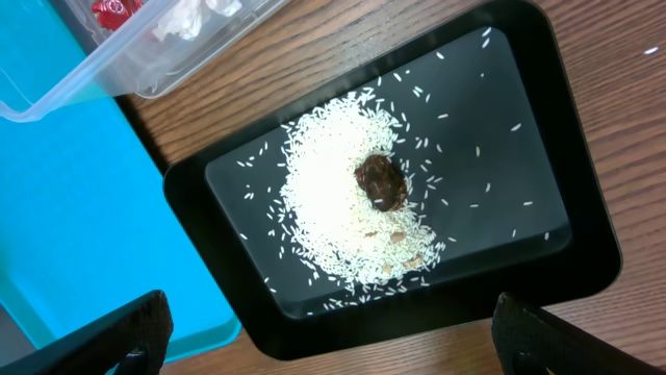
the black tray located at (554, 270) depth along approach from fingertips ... 12 centimetres
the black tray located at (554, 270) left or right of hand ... Right
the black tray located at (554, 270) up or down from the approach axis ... Down
